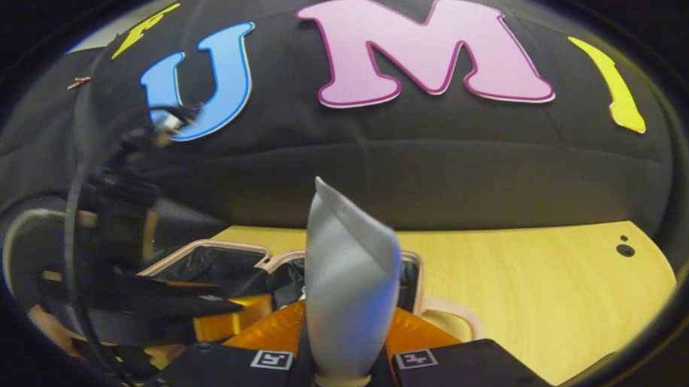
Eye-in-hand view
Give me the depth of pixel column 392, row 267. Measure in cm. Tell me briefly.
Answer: That's 6.3 centimeters.
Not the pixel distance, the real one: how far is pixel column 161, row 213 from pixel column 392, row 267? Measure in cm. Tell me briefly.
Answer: Somewhere around 57.6 centimeters.
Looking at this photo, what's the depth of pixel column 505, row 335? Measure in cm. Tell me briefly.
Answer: About 15.7 centimeters.
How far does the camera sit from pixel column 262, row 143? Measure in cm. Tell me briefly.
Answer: 40.5 centimeters.
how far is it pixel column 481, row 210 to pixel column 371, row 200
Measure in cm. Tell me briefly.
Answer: Roughly 21.7 centimeters.
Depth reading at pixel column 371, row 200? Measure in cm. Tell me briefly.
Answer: Estimated at 42.3 centimeters.
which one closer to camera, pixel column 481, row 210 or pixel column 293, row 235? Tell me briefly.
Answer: Pixel column 481, row 210 is closer to the camera.
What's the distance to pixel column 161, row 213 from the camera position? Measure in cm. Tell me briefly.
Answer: About 41.1 centimeters from the camera.
